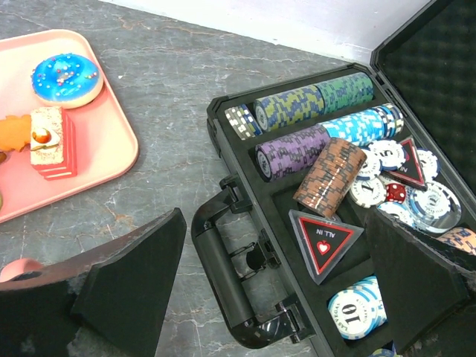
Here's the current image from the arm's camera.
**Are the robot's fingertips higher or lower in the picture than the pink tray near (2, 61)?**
lower

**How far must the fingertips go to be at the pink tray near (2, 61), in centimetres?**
41.2

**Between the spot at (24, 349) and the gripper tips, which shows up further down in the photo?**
the spot at (24, 349)

